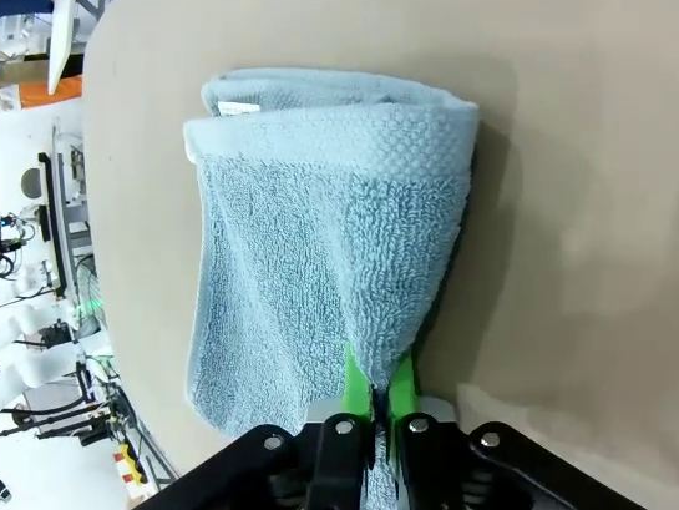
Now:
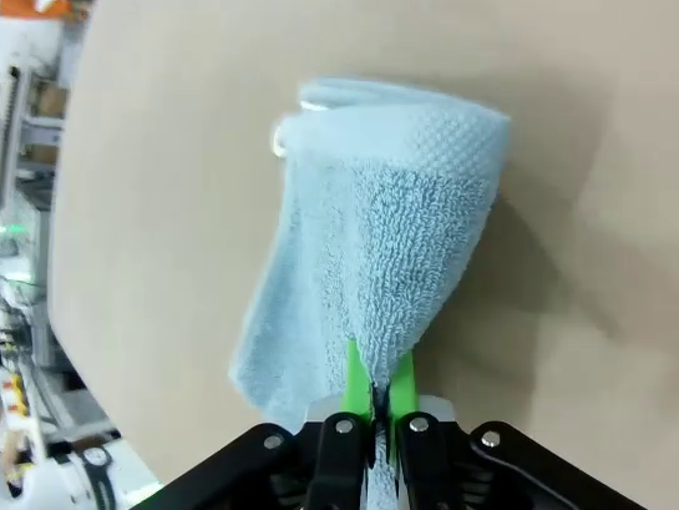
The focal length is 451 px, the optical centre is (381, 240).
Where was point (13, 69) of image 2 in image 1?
[40, 155]
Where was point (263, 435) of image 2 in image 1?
on the gripper
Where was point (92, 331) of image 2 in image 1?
[159, 403]
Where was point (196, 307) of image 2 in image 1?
hidden
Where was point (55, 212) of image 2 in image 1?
[102, 287]
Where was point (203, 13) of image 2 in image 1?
[156, 41]
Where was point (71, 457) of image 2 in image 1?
out of view
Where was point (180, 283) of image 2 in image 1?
hidden
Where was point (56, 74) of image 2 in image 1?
hidden
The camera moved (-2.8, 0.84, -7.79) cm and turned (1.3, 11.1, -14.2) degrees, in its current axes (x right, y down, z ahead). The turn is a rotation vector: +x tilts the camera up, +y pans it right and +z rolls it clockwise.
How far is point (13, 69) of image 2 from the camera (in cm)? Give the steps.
Same point in image 1: (40, 155)
Lens distortion: too large to triangulate
Depth ~ 102.1 cm
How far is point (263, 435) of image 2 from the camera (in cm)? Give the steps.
Same point in image 1: it moves with the camera, so can't triangulate
Depth ~ 9.6 cm
